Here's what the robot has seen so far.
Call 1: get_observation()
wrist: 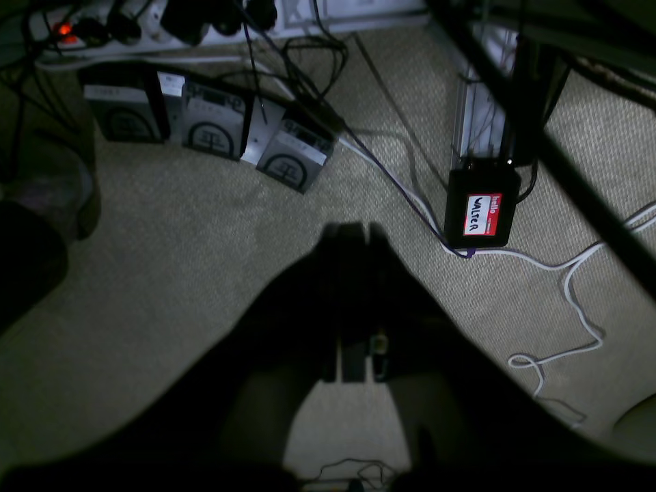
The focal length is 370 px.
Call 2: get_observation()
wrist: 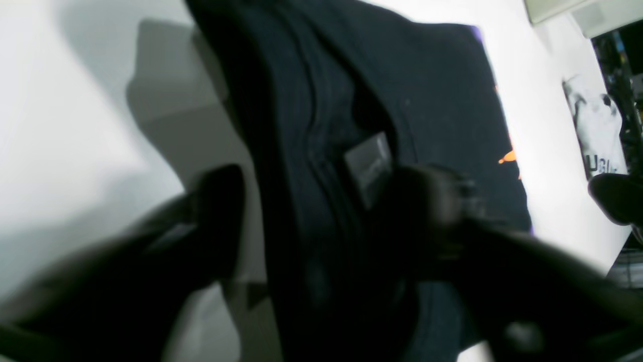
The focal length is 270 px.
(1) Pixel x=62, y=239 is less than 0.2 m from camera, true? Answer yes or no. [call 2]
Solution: yes
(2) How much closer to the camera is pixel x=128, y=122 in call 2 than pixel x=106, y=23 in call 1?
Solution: 0.339 m
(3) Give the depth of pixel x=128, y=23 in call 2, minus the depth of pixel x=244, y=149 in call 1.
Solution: -0.489 m
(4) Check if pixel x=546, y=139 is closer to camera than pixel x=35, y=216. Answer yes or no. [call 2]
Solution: no
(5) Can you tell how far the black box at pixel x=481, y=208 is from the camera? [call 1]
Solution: 0.579 m
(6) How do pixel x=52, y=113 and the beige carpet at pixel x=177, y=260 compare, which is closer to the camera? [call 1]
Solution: pixel x=52, y=113
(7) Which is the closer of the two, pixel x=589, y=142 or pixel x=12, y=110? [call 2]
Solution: pixel x=12, y=110
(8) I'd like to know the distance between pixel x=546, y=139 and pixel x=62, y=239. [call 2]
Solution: 0.557 m
